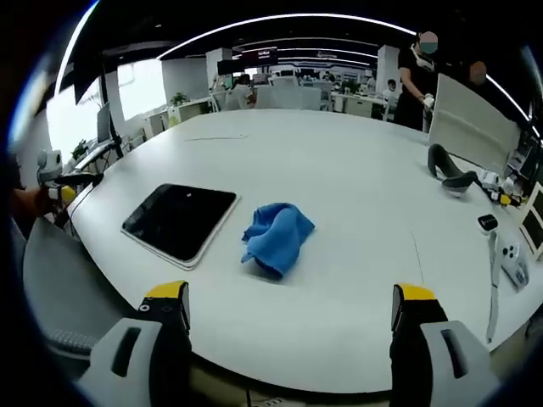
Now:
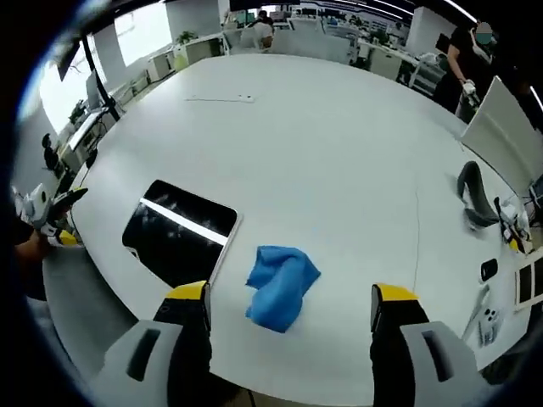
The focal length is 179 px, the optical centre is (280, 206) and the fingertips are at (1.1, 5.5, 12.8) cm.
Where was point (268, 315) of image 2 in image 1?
[263, 251]
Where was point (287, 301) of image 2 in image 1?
[282, 240]
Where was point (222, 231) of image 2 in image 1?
[221, 208]
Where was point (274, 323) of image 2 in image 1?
[270, 260]
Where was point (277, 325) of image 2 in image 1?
[272, 262]
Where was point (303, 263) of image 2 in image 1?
[295, 212]
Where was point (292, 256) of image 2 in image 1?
[284, 207]
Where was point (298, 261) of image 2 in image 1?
[290, 210]
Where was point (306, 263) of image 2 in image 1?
[298, 213]
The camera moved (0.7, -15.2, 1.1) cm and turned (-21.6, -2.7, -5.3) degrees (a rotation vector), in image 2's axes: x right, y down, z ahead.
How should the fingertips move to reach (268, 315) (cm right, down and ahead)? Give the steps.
Match in image 1: (263, 251)
Lens distortion: too large to triangulate
Depth ≈ 17.5 cm
Right of the camera ≈ -1.4 cm
Down from the camera ≈ 12.5 cm
Offset = (right, down, depth) - fingertips = (-1.4, 12.5, 17.5) - (1.1, 5.5, 12.8) = (-2.5, 7.0, 4.7) cm
Would closing now pinch that exact spot? no
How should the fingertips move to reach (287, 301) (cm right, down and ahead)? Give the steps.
Match in image 1: (282, 240)
Lens distortion: too large to triangulate
Depth ≈ 18.8 cm
Right of the camera ≈ 0.7 cm
Down from the camera ≈ 11.2 cm
Offset = (right, down, depth) - fingertips = (0.7, 11.2, 18.8) - (1.1, 5.5, 12.8) = (-0.4, 5.7, 6.0) cm
Would closing now pinch that exact spot? no
